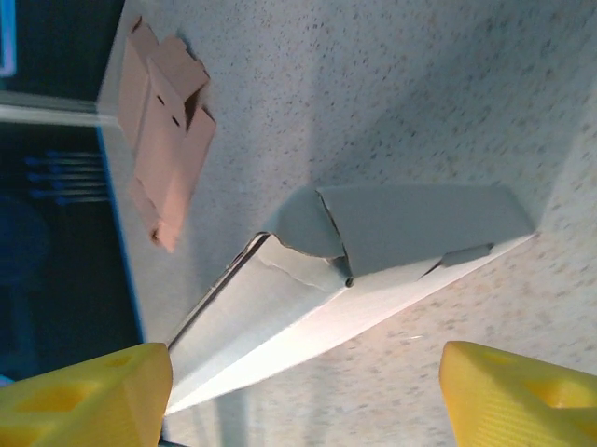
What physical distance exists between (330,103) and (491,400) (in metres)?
0.233

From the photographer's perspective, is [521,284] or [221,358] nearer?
[221,358]

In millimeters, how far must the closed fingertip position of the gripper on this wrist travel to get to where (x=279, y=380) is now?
287

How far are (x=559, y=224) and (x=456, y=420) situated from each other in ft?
0.407

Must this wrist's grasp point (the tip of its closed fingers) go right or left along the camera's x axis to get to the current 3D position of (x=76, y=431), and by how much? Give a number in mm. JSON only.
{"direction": "left", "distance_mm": 37}

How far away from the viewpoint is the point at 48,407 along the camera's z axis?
7.1 cm

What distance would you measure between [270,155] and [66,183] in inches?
25.41

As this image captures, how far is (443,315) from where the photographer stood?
21.5 cm

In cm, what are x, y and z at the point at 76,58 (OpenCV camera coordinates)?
(-43.4, -33.0, 70.3)

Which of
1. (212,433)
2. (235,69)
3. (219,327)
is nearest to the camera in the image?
(219,327)

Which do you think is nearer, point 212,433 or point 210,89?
point 210,89

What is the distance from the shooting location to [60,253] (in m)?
0.718

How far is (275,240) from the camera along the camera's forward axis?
9.6 centimetres

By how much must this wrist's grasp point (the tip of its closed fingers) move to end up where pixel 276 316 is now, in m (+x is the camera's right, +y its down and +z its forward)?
(-0.009, -0.006, 0.026)

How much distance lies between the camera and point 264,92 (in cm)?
32.7

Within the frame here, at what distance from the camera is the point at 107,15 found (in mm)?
638

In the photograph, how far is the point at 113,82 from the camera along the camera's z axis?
689mm

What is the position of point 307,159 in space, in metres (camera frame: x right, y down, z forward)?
(0.006, -0.054, 0.293)

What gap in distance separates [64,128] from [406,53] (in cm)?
84.7

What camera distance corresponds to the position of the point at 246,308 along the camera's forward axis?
0.414ft

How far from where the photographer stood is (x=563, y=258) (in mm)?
166

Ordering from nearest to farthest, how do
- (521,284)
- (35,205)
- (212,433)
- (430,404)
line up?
1. (521,284)
2. (430,404)
3. (212,433)
4. (35,205)

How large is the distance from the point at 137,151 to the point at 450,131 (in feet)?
1.664

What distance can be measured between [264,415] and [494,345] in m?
0.272

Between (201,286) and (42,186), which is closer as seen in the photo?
(201,286)

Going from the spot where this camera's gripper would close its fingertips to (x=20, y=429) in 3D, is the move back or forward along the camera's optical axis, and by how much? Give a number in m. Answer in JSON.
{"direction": "back", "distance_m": 0.035}

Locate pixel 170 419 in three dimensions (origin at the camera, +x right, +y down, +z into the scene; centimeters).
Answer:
(-22.5, 33.4, 62.7)
